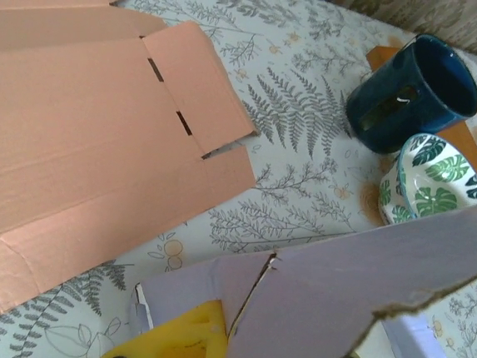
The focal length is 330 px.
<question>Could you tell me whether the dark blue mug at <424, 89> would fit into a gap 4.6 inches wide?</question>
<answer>yes</answer>
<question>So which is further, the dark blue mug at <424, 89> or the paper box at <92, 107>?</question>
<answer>the dark blue mug</answer>
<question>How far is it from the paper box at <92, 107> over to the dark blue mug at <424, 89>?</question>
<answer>10.4 inches</answer>
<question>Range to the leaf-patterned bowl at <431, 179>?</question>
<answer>13.2 inches</answer>
